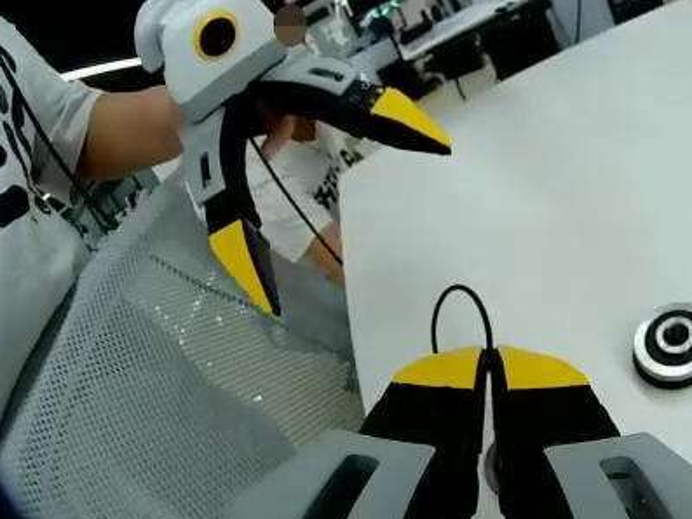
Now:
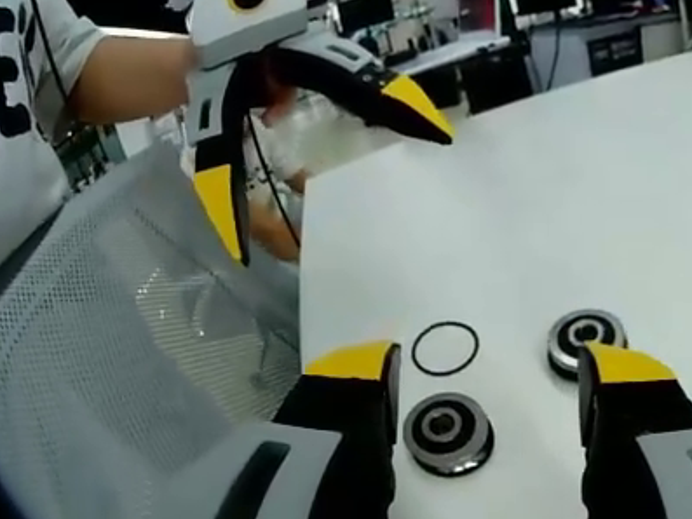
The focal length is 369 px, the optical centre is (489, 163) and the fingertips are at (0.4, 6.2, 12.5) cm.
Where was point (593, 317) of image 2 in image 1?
[682, 314]
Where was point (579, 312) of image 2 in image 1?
[665, 308]
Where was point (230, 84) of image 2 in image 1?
[223, 130]
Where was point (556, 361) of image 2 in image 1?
[643, 367]
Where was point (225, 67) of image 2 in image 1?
[214, 114]
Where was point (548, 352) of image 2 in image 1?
[633, 357]
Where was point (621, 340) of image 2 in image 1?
out of view
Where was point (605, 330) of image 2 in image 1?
out of view
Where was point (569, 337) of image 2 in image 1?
[657, 339]
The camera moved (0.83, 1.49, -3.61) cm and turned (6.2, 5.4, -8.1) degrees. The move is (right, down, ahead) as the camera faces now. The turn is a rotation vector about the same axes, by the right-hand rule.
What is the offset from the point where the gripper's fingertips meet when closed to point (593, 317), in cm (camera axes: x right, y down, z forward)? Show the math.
Same point in image 1: (682, 314)
Lens distortion: too large to triangulate
Depth ≈ 18.5 cm
Right of the camera ≈ 5.7 cm
Down from the camera ≈ 8.5 cm
From the fingertips = (right, down, depth) - fingertips = (5.7, 8.5, 18.5) - (0.4, 6.2, 12.5) = (5.3, 2.3, 6.0) cm
Between the fingers? no
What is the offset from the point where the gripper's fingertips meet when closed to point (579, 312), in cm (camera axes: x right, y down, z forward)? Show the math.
Same point in image 1: (665, 308)
Lens distortion: too large to triangulate
Depth ≈ 19.1 cm
Right of the camera ≈ 5.1 cm
Down from the camera ≈ 8.4 cm
From the fingertips = (right, down, depth) - fingertips = (5.1, 8.4, 19.1) - (0.4, 6.2, 12.5) = (4.7, 2.2, 6.6) cm
Between the fingers? no
